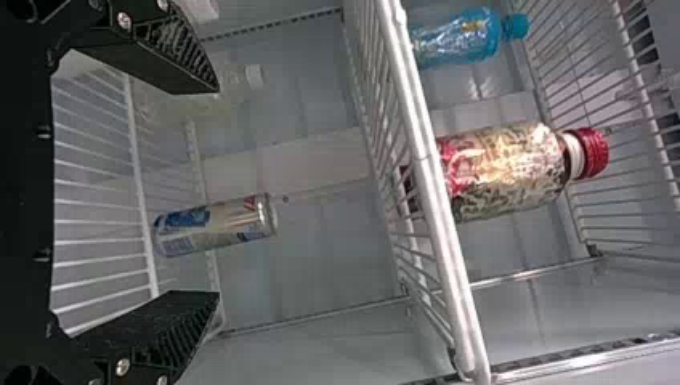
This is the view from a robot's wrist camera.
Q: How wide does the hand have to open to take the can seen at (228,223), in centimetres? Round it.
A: 5
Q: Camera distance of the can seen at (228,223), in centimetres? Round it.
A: 39
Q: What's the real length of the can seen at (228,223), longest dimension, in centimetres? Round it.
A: 14
